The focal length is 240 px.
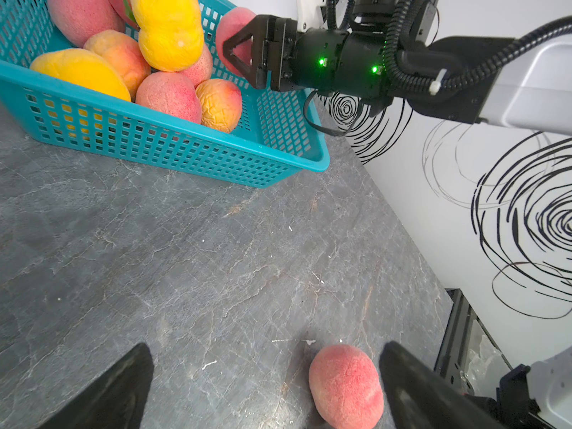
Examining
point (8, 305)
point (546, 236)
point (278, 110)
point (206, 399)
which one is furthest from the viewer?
point (546, 236)

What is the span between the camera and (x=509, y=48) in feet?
0.64

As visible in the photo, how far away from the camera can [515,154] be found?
19.90 inches

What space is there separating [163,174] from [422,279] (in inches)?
21.78

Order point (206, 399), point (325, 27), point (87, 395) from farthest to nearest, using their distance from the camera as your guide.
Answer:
point (325, 27) > point (206, 399) > point (87, 395)

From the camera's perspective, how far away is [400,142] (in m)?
0.62

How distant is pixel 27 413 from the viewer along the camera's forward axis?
150mm

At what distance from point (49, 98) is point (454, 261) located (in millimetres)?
765

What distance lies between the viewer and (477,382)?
1.608 ft

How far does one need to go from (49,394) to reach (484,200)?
0.73 meters

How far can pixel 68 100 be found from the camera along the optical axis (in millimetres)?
174

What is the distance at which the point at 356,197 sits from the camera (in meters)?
0.54

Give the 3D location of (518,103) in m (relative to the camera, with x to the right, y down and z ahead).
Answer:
(0.180, -0.081, 0.204)

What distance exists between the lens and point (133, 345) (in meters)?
0.20

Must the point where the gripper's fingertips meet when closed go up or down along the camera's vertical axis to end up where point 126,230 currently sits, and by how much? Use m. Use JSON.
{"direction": "up", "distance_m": 0.036}

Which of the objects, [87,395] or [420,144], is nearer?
[87,395]

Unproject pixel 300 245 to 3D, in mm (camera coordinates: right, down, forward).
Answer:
(21, 45, 379)

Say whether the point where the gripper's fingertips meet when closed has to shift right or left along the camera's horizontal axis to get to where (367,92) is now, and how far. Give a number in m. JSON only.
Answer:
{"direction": "right", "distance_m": 0.092}

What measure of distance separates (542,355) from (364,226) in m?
0.48

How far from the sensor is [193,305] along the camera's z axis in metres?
0.25

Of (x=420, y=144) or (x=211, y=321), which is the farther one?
(x=420, y=144)

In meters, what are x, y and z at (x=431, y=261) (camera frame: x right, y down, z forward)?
(0.371, 0.113, 0.652)

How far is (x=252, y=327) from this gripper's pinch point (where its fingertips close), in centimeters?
19.6

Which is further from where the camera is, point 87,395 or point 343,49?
point 343,49

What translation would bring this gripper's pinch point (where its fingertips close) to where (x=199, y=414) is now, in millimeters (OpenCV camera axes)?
(-71, 119, 116)

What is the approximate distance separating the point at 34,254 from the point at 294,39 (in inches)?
12.58

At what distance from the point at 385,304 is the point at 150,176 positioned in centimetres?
42.2
